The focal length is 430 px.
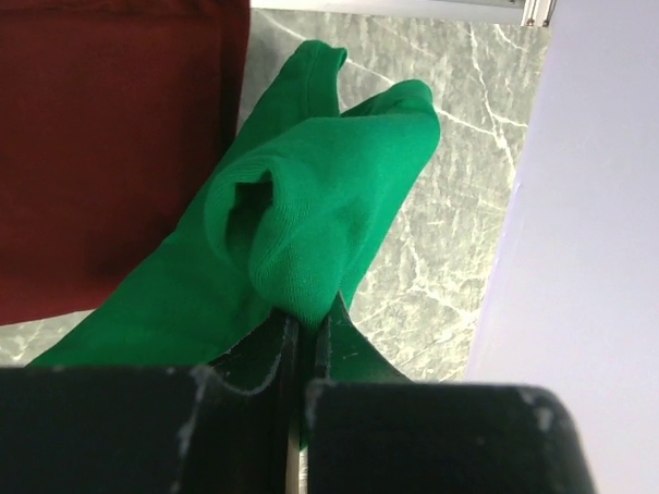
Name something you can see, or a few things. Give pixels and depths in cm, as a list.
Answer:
- bunched green t-shirt (314, 209): 13.5 cm
- flat maroon t-shirt (96, 122): 25.8 cm

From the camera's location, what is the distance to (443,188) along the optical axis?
1.693ft

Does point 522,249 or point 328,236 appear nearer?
point 328,236

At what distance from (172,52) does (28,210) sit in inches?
5.21

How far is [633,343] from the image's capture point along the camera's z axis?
1.604 feet

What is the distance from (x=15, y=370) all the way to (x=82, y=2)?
27.3 centimetres

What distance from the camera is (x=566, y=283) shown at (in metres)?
0.55

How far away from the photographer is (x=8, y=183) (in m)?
0.25

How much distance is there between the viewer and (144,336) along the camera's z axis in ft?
0.61

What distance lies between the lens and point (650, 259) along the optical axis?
1.493 feet

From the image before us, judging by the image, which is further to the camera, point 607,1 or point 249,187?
point 607,1

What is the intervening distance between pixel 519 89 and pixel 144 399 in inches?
22.41

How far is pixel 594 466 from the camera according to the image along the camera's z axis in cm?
56.5

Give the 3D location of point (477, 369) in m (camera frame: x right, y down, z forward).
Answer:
(0.254, 0.210, 0.726)

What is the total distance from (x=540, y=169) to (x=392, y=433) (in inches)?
23.41

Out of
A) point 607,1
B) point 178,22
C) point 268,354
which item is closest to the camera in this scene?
point 268,354

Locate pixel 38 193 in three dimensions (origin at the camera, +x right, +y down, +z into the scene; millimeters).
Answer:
(-179, -33, 262)

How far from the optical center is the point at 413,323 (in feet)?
1.99
